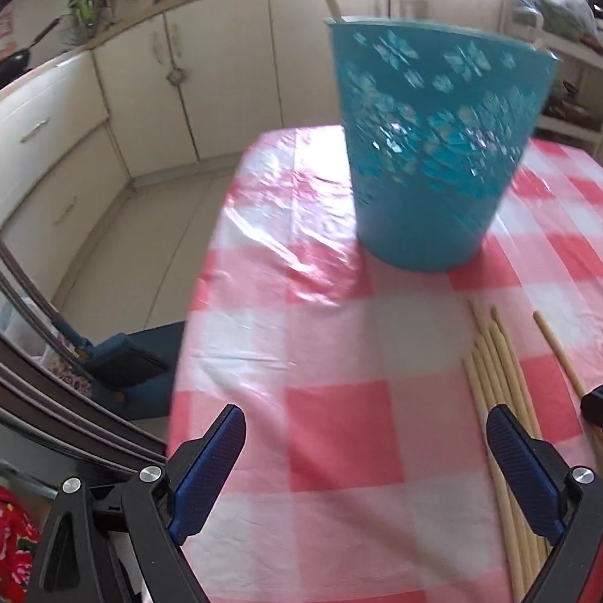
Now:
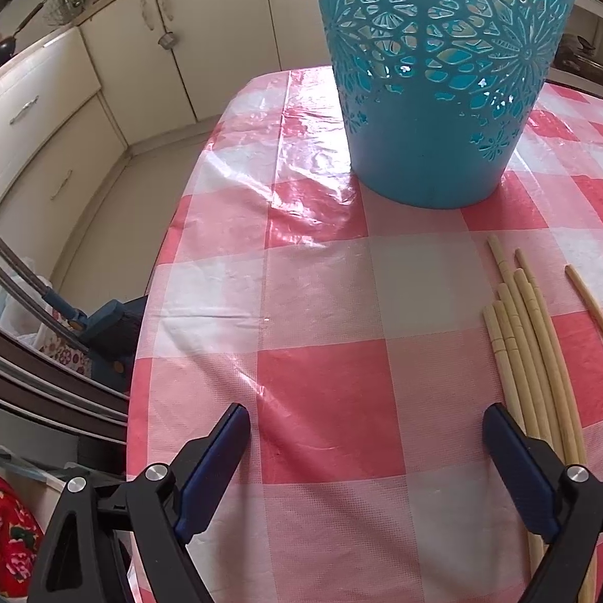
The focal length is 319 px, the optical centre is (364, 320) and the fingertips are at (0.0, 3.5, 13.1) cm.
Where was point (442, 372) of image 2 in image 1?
[433, 404]
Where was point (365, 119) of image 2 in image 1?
[372, 199]
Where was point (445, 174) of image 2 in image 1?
[435, 245]
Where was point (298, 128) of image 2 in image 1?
[309, 192]
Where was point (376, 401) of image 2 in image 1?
[382, 427]
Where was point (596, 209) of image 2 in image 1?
[565, 263]
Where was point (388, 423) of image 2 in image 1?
[391, 444]
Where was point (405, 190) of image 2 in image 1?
[402, 257]
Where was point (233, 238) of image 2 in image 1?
[258, 292]
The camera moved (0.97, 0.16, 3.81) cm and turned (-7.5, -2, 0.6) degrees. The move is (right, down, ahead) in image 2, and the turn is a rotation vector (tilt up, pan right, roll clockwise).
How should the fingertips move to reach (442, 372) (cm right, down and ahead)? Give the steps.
Match in image 1: (433, 404)
Lens distortion: too large to triangulate
Estimated depth ≈ 12.6 cm
Right of the camera = (x − centre x) × depth ÷ focal length = (442 − 364) × 12.6 ÷ 319 = 3.1 cm
Down from the camera = (y − centre y) × depth ÷ focal length = (372 − 320) × 12.6 ÷ 319 = 2.1 cm
From the fingertips = (right, down, depth) − fingertips = (3.1, 2.1, 12.6) − (0.0, 3.5, 13.1) = (3.1, -1.4, -0.5) cm
Is that point where the fingertips would close? maybe
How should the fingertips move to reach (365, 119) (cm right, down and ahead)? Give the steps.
Match in image 1: (372, 199)
Lens distortion: too large to triangulate
Estimated depth ≈ 13.5 cm
Right of the camera ≈ 0.0 cm
Down from the camera ≈ -9.9 cm
From the fingertips = (right, down, depth) − fingertips = (0.0, -9.9, 13.5) − (0.0, 3.5, 13.1) = (0.0, -13.4, 0.4) cm
Is that point where the fingertips would close? no
